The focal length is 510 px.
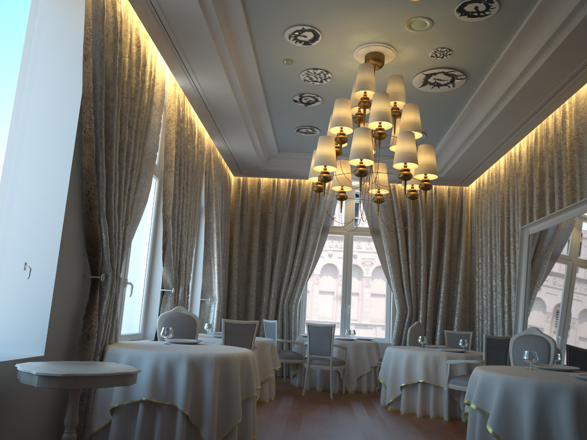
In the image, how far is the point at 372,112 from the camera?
17.6ft

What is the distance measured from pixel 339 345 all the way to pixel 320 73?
4097 millimetres

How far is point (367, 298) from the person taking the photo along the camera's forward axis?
1706cm

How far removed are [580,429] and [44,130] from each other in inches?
191

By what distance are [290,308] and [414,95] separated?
5.01 m

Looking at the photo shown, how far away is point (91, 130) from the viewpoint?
4.43 metres

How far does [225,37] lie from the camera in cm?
560

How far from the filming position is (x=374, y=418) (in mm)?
6324

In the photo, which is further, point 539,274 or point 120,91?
point 539,274

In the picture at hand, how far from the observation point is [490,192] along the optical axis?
31.3 ft

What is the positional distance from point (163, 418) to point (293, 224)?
22.0 ft

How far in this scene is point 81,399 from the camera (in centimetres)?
427

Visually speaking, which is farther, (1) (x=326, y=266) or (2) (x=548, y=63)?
(1) (x=326, y=266)

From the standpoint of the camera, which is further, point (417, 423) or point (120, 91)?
point (417, 423)

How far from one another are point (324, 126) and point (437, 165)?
2.75 meters

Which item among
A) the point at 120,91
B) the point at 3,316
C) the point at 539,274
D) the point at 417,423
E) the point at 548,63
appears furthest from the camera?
the point at 539,274

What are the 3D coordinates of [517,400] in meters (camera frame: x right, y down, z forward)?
(1.75, 1.41, 3.96)

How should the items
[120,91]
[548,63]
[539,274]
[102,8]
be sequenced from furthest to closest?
[539,274] > [548,63] > [120,91] > [102,8]

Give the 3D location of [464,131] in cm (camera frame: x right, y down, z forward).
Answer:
(271, -141, 807)

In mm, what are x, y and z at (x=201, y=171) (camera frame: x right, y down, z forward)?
(-1500, -799, 8289)

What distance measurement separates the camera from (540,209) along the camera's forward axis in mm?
7284

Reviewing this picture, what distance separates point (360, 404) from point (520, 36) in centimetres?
521

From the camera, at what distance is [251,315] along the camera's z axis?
33.6 feet
